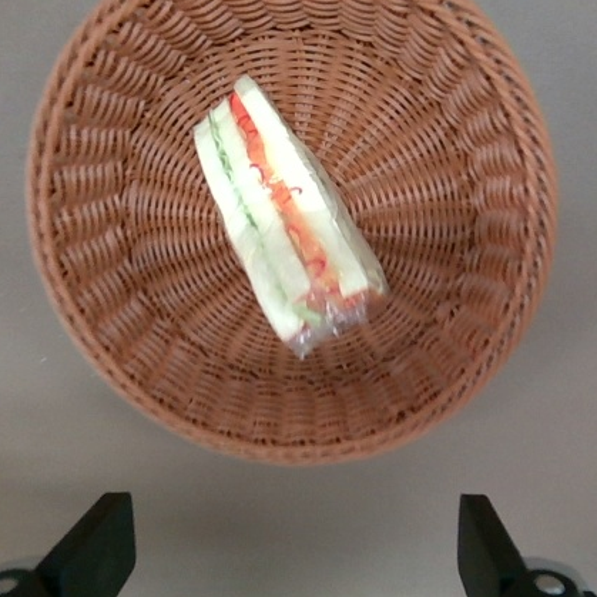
Input: Left/right offset of the basket at pixel (111,334) with respect to the end effector in cm?
Output: left: 12.9 centimeters
Input: As viewed from the wrist camera, by how much is the basket at pixel (111,334) above or below the gripper's line in cm?
Output: up: 1.7 centimeters
Input: Project the fingertip-to-basket at pixel (111,334) vector onto the approach axis: how long is it in cm?
Output: 18.4 centimeters
